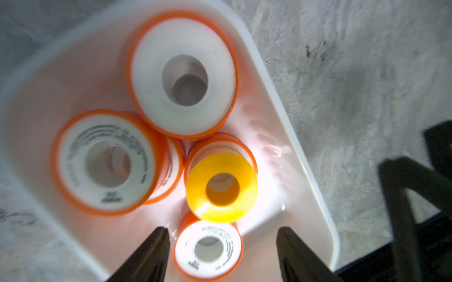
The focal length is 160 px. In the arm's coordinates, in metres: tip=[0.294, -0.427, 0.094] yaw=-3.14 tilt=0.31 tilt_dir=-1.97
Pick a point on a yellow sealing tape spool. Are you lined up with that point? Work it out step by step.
Yellow sealing tape spool: pixel (219, 207)
Where the gripper would land: (218, 200)
Gap right in the picture ≈ 0.000 m
Gap up in the picture ≈ -0.005 m
Picture right, in the arm's axes = (cos(yaw), sin(yaw)) = (cos(-3.14), sin(-3.14)) = (-1.000, -0.002)
Picture up, in the arm's axes = (-sin(yaw), cos(yaw)) = (0.002, -1.000)
Move = gap right × picture right + gap up × picture up = 0.000 × (-1.000, -0.002) + (-0.005) × (0.002, -1.000) = (0.000, 0.005) m
Target = tip + move = (0.294, -0.427) + (0.000, 0.005) = (0.294, -0.422) m
Distance to move = √(0.000² + 0.005²) = 0.005 m
Lined up (within 0.02 m)? 0.005 < 0.02, so yes
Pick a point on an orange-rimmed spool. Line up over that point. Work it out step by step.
Orange-rimmed spool: pixel (102, 194)
Where the gripper would land: (218, 200)
Gap right in the picture ≈ -0.082 m
Gap up in the picture ≈ 0.014 m
Picture right, in the arm's axes = (cos(yaw), sin(yaw)) = (cos(-3.14), sin(-3.14)) = (-1.000, -0.002)
Picture up, in the arm's axes = (-sin(yaw), cos(yaw)) = (0.002, -1.000)
Move = gap right × picture right + gap up × picture up = -0.082 × (-1.000, -0.002) + 0.014 × (0.002, -1.000) = (0.082, -0.014) m
Target = tip + move = (0.294, -0.427) + (0.082, -0.014) = (0.376, -0.441) m
Distance to move = √(0.082² + (-0.014)²) = 0.083 m
Lined up to begin with (within 0.02 m)? 0.083 ≥ 0.02, so no
